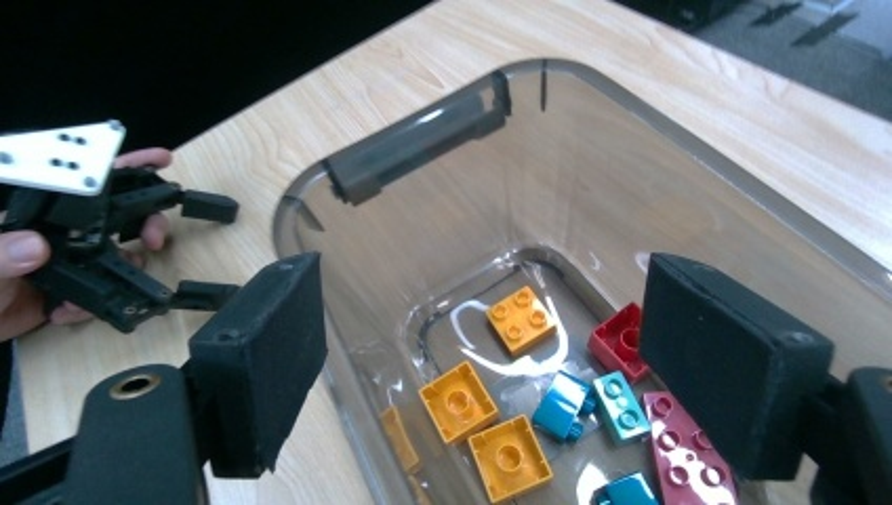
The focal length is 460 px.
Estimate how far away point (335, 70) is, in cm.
46.5
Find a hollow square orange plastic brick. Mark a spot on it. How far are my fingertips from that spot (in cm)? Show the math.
Where the fingertips would meet: pixel (480, 279), depth ≈ 11.2 cm
Hollow square orange plastic brick: pixel (457, 400), depth ≈ 24.6 cm
Forward = object depth − fingertip depth = 24.6 − 11.2 = 13.4 cm
Right of the fingertips ≈ -0.2 cm
Down from the fingertips ≈ 7.4 cm
Total distance = √(forward² + right² + down²) = √(13.4² + (-0.2)² + 7.4²) = 15.3 cm
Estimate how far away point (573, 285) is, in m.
0.292
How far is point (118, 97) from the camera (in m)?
0.546
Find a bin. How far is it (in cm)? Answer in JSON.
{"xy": [529, 186], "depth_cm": 27.3}
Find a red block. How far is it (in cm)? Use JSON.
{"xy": [611, 341], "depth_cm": 25.3}
